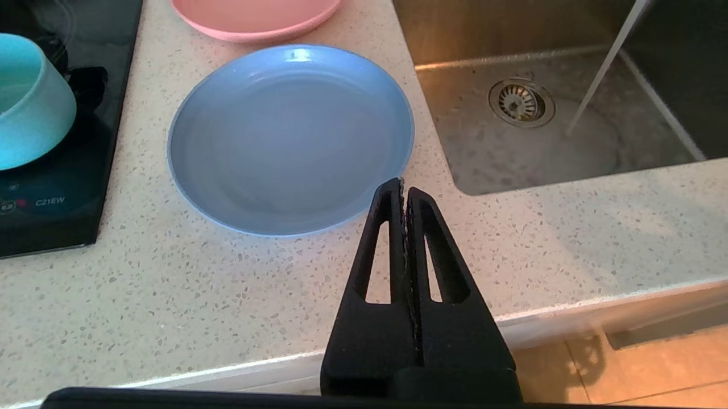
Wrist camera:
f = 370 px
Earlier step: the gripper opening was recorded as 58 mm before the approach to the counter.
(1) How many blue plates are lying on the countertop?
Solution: There is one blue plate on the countertop.
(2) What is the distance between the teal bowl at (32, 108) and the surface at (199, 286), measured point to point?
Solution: Roughly 18.0 cm.
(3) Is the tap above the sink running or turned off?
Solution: Running
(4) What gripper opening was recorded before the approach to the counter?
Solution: The recorded gripper opening was 58 mm.
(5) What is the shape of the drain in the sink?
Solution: The drain in the sink is round.
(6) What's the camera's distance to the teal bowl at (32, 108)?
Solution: Roughly 26.8 cm.
